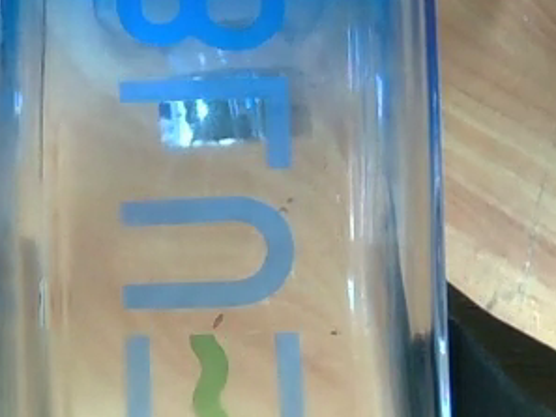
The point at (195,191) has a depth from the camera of 8.9 centimetres.
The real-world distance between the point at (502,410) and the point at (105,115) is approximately 5.3 centimetres.
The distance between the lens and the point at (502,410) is 8.6 centimetres.
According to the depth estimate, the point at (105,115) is 8.9 centimetres from the camera.
